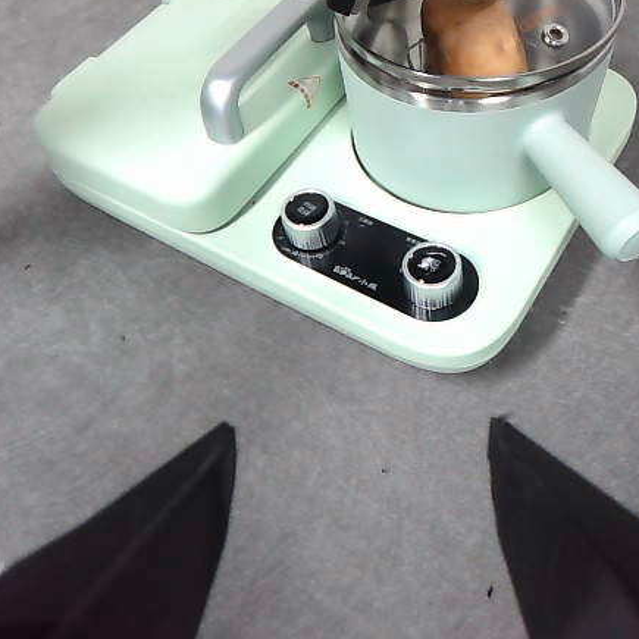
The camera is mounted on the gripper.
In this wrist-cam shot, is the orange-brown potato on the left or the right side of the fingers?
right
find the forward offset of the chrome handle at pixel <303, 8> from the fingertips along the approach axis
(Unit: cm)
34.5 centimetres
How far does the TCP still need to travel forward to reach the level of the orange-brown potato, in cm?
28.4 centimetres
